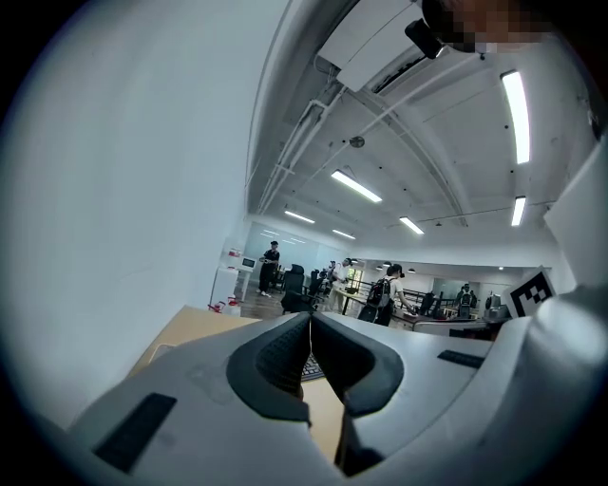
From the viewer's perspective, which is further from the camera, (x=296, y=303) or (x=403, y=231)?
(x=403, y=231)

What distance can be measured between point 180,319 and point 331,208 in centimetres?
503.3

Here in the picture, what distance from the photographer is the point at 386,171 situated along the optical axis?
2.74 metres

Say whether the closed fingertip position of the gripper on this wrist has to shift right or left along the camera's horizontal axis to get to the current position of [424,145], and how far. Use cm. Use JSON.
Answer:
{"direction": "right", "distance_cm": 179.3}

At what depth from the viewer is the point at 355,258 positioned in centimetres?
496.7

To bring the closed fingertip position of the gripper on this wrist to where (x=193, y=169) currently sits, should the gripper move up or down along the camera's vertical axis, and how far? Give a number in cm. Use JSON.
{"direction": "up", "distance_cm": 34.2}

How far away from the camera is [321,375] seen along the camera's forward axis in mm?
459

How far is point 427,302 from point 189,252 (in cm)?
471.4

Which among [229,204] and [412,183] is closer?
[229,204]

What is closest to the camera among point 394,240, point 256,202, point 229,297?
point 229,297

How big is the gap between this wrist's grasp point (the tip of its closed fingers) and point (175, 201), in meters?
0.59

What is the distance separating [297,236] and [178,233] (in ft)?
13.99

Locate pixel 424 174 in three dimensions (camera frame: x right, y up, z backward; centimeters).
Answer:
(246.1, 144.1, -234.0)

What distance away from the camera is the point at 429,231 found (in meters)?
3.98

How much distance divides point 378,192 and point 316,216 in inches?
84.94

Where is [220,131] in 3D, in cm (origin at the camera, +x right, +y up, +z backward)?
(-40.0, 52.3, -51.3)

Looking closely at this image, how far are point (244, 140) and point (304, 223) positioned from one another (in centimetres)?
387.3

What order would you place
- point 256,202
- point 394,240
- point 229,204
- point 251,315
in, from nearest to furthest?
point 229,204 → point 251,315 → point 256,202 → point 394,240

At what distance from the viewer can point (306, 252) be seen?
186.34 inches

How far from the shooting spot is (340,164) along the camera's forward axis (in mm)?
2993

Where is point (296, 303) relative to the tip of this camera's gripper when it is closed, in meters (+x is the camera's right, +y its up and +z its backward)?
(-0.179, -1.028, -2.337)

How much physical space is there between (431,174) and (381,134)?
1.26 m

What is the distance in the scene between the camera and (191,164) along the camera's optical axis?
0.41 m

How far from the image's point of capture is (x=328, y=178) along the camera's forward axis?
11.960 ft

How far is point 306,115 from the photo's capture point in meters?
1.29

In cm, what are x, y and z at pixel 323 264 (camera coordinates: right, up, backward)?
(57.3, -72.7, -477.6)

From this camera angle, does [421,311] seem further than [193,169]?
Yes
